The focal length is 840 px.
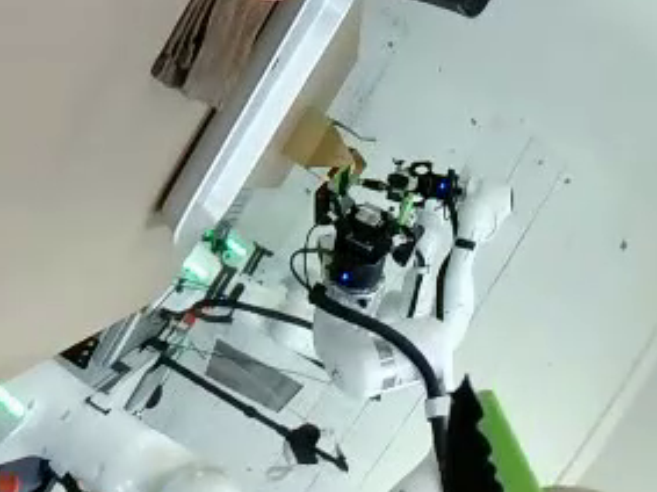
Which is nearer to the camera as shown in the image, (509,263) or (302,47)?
(302,47)

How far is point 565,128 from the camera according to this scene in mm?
3799

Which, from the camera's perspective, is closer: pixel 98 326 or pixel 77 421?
pixel 98 326

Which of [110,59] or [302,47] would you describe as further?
[302,47]

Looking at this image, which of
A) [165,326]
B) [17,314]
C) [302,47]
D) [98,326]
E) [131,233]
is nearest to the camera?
[17,314]

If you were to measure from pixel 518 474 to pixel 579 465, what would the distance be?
396.4cm

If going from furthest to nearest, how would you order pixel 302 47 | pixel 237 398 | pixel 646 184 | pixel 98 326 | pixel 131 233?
pixel 646 184 > pixel 237 398 > pixel 302 47 > pixel 98 326 > pixel 131 233

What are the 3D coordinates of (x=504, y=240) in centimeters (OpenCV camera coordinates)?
(81.7, -2.4, 381.4)

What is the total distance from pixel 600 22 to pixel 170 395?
8.553ft

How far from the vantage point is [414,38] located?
3.83 m

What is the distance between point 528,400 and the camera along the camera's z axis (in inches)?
149.57

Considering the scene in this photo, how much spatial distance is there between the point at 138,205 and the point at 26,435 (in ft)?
1.52

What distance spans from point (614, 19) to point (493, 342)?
1.62m

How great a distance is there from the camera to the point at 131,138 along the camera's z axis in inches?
22.00

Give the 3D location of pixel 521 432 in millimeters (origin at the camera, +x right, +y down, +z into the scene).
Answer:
(914, 864, 3799)

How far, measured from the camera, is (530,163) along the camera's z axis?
381.0cm

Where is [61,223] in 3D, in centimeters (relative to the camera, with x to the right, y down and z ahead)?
(-17.0, -1.4, 51.7)

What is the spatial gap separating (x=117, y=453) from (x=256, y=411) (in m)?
1.94

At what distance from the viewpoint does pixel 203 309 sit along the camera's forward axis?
7.779 ft

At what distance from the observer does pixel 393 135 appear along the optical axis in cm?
385.1

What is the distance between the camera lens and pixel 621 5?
3704 mm

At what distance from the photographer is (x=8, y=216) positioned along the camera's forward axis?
16.61 inches

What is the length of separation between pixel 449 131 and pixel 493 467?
3.80m
